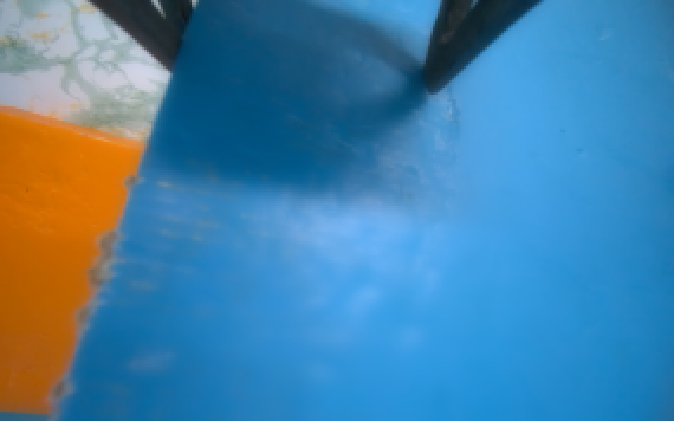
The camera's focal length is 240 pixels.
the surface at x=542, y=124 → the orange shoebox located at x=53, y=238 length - 426 mm
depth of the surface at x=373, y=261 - 66 mm
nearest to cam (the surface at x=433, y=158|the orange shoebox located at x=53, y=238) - The surface at x=433, y=158
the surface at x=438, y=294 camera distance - 68 mm
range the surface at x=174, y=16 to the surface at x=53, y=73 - 424 mm
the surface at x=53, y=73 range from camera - 320 mm
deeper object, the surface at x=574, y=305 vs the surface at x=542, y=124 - The surface at x=542, y=124
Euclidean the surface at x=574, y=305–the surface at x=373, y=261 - 73 mm
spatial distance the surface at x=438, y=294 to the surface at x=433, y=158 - 43 mm
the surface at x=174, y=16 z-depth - 73 mm
